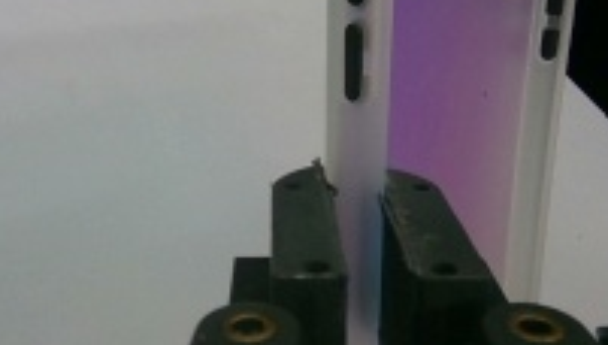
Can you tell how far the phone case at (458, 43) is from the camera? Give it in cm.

approximately 16.7 cm

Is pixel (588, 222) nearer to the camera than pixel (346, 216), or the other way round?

pixel (346, 216)

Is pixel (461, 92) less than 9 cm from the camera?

no

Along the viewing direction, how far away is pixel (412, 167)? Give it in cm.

approximately 16.7 cm

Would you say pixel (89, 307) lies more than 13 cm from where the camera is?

yes

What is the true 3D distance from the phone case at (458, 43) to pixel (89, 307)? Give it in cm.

approximately 13.2 cm

